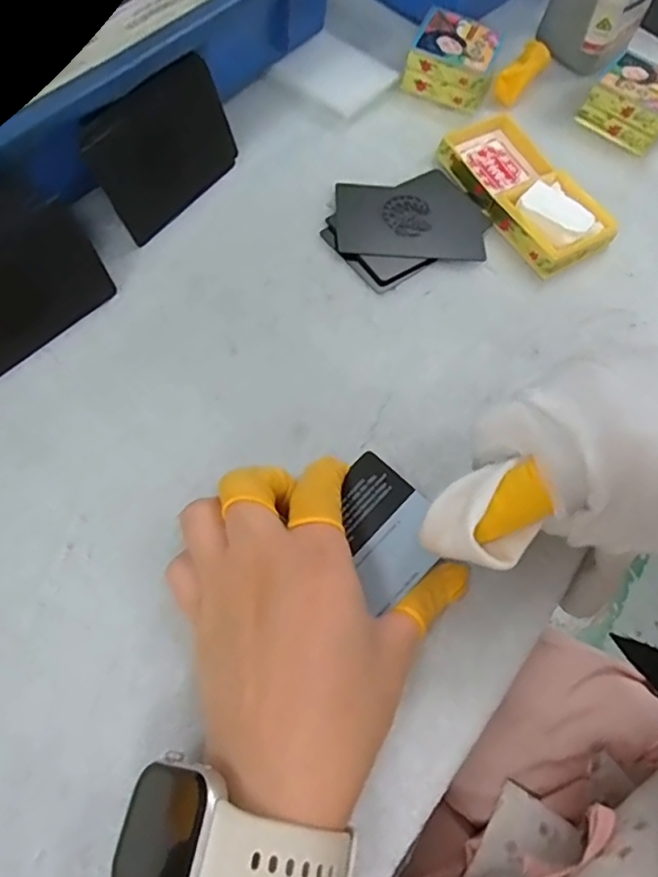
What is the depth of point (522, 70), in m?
0.400
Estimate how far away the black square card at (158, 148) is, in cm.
31.4
